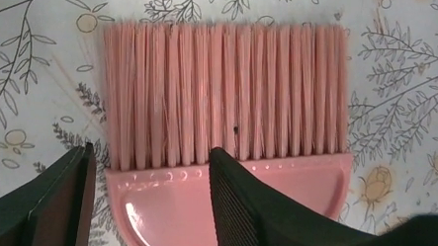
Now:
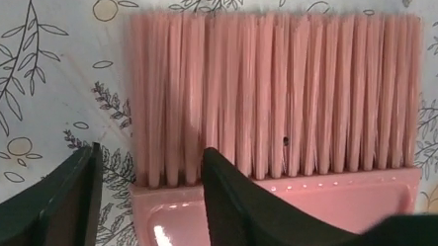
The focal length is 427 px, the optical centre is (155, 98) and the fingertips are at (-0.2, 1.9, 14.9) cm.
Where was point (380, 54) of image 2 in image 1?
[312, 58]
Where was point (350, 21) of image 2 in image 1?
[286, 30]
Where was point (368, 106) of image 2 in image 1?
[305, 101]
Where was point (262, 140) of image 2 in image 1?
[216, 130]
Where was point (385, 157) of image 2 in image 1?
[321, 144]
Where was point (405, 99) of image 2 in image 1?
[336, 94]
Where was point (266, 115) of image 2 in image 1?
[219, 108]
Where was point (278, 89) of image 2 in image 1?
[229, 87]
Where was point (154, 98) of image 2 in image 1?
[124, 95]
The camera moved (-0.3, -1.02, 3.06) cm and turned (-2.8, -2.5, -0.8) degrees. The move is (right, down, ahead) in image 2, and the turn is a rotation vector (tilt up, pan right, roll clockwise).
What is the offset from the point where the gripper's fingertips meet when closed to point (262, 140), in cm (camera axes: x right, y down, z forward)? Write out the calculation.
Same point in image 1: (216, 130)
Lens distortion: small
Without the rotation = (216, 130) rotated by (2.8, 2.5, 0.8) degrees = (235, 110)
Parallax in y = 110 - 140 = -30 px
Pixels from centre = 110 - 98 = 12 px
Depth = (focal length * move down - pixels from centre * move ahead) / parallax = (427 * (-1.02) - 12 * 3.06) / (-30) = (-435.54 - 36.72) / (-30) = -472.26 / (-30) = 15.7 cm
Right of the camera = (x - centre x) * depth / focal length = (262 - 155) * 15.7 / 427 = 3.9 cm
Down from the camera = (y - centre y) * depth / focal length = (140 - 98) * 15.7 / 427 = 1.5 cm
Offset = (right, down, depth) - fingertips = (3.9, 1.5, 15.7) - (-0.2, 1.9, 14.9) = (4.1, -0.4, 0.8) cm
Is that point where the fingertips would close? maybe
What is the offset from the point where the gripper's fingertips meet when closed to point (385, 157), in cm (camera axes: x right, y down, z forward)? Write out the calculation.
Same point in image 1: (321, 144)
Lens distortion: small
Without the rotation = (321, 144) rotated by (2.8, 2.5, 0.8) degrees = (342, 126)
Parallax in x = 342 - 385 = -43 px
Pixels from centre = 342 - 155 = 187 px
Depth = (focal length * move right - pixels from centre * move ahead) / parallax = (427 * (-0.3) - 187 * 3.06) / (-43) = (-128.1 - 572.22) / (-43) = -700.32 / (-43) = 16.3 cm
Right of the camera = (x - centre x) * depth / focal length = (385 - 155) * 16.3 / 427 = 8.8 cm
Down from the camera = (y - centre y) * depth / focal length = (157 - 98) * 16.3 / 427 = 2.3 cm
Offset = (right, down, depth) - fingertips = (8.8, 2.3, 16.3) - (-0.2, 1.9, 14.9) = (9.0, 0.4, 1.4) cm
Is that point where the fingertips would close? no
